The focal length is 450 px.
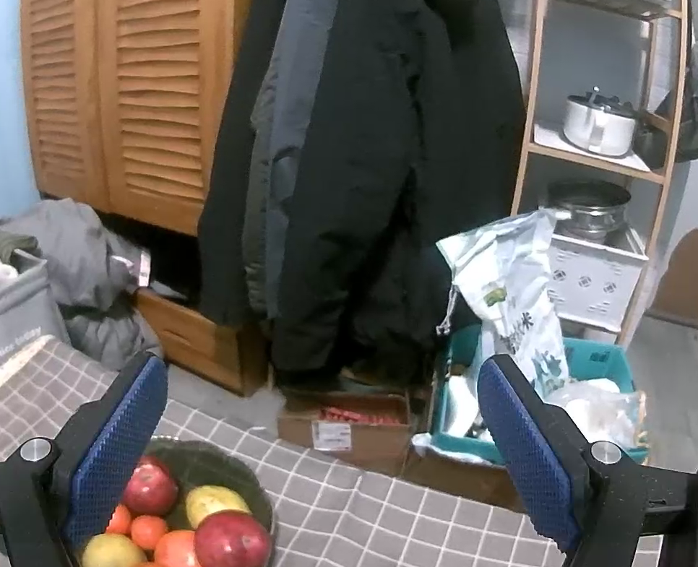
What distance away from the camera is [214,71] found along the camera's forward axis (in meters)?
0.704

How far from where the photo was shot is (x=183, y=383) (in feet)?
3.671

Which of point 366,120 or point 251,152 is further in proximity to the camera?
point 251,152

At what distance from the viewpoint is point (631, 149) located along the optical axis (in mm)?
789

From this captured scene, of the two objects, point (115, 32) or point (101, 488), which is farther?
point (115, 32)

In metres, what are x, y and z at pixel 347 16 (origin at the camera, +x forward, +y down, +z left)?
(0.567, -0.388, -0.003)

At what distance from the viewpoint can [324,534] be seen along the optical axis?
43.1 cm

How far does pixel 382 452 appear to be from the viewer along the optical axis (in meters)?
0.875

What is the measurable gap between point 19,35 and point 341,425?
1.342 m

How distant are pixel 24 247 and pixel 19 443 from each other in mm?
423

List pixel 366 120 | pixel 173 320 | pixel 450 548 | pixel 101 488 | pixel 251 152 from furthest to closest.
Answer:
1. pixel 173 320
2. pixel 251 152
3. pixel 366 120
4. pixel 450 548
5. pixel 101 488

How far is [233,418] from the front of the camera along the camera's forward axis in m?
1.047

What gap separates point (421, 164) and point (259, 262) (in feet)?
1.025

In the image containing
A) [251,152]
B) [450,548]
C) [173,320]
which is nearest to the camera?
[450,548]

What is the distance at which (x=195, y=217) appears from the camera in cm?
87.8

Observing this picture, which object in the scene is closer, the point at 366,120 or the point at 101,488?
the point at 101,488

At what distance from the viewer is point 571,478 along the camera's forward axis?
6.9cm

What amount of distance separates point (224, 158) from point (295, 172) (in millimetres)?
150

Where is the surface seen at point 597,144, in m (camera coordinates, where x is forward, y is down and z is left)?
(0.712, -0.248, -0.468)

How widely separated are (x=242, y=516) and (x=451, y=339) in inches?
19.66

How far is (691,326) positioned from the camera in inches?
57.38

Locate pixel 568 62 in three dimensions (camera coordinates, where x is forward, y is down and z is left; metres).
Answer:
(0.871, -0.508, -0.531)

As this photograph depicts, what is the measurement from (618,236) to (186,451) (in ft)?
2.895
